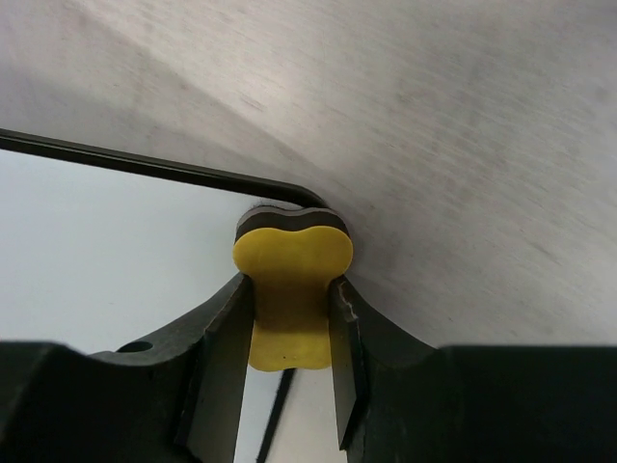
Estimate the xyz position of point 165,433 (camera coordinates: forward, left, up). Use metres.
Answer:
(0.061, 0.023, -0.032)

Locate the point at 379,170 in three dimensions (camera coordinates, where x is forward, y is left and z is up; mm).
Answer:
(133, -25, 24)

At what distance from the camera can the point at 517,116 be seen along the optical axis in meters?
0.11

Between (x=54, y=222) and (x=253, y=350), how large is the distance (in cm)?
9.2

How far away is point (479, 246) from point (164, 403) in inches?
4.22

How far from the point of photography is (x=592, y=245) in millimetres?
109

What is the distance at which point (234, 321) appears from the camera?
0.349ft

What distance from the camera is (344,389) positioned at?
9.8 centimetres

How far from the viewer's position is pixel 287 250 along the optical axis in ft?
0.41

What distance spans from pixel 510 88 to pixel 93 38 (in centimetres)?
18.5

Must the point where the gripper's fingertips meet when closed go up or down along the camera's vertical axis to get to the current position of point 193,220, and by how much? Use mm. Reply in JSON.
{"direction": "up", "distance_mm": 23}

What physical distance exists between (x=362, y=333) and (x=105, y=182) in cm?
10.6

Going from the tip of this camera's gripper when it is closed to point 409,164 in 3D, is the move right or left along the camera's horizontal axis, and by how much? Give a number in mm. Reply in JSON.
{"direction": "right", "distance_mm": 40}

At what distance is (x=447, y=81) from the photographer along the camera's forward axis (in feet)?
0.37

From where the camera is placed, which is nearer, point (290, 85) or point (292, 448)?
point (290, 85)

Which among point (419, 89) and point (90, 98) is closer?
point (419, 89)

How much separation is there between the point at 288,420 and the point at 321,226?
0.14m

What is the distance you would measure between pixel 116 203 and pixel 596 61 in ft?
0.51

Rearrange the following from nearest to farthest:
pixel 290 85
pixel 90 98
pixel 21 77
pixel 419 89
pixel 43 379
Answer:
pixel 43 379, pixel 419 89, pixel 290 85, pixel 90 98, pixel 21 77

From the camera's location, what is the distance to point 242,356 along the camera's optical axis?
121mm

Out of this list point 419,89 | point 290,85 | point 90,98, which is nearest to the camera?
point 419,89

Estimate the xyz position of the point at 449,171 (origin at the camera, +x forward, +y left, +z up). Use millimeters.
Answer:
(121, -45, 21)

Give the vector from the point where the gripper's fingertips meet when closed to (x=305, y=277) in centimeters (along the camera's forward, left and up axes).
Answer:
(-1.9, -0.5, 0.3)

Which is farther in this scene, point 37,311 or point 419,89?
point 37,311

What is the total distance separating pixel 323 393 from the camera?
0.19 metres

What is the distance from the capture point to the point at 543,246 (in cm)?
11.5

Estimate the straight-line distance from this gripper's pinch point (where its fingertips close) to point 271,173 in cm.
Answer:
4.5
